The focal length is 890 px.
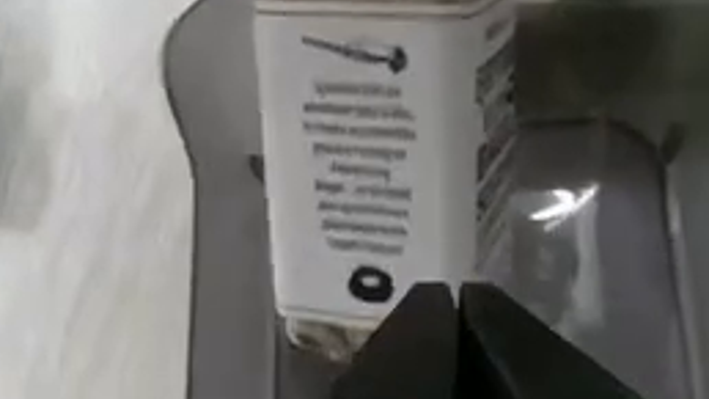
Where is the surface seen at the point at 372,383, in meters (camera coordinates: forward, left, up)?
(0.076, -0.002, -0.016)

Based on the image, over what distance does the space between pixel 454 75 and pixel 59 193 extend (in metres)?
0.190

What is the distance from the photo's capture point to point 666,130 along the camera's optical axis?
27.1cm

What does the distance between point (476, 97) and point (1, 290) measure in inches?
7.80

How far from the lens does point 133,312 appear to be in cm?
28.6

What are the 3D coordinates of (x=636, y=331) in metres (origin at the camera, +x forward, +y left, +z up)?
(0.255, -0.081, -0.038)

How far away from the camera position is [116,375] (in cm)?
28.0

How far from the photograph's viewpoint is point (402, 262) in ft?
0.556

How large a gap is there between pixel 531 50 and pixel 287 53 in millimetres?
107

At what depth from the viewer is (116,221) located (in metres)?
0.296

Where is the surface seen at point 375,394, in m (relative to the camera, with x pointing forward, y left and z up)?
(0.074, -0.002, -0.016)

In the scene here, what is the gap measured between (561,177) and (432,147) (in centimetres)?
12.4

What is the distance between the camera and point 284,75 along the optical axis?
16.3 cm

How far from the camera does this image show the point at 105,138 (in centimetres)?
30.7

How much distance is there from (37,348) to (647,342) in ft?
0.616

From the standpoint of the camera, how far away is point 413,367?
8.0 cm

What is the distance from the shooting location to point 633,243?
0.866ft
